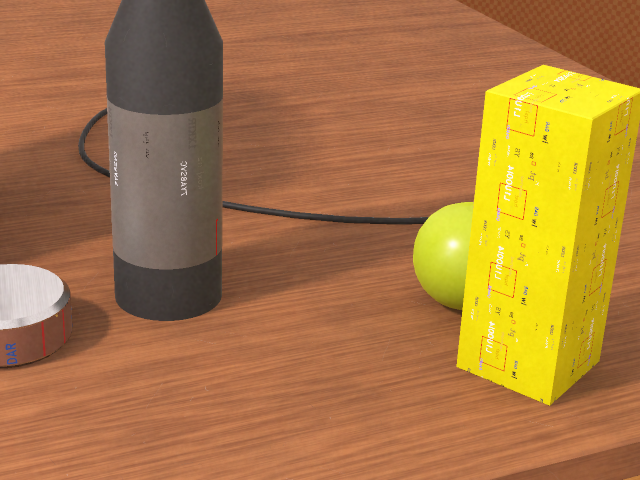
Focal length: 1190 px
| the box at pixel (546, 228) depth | 0.701 m. |
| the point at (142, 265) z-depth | 0.802 m. |
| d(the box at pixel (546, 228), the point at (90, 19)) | 0.916 m. |
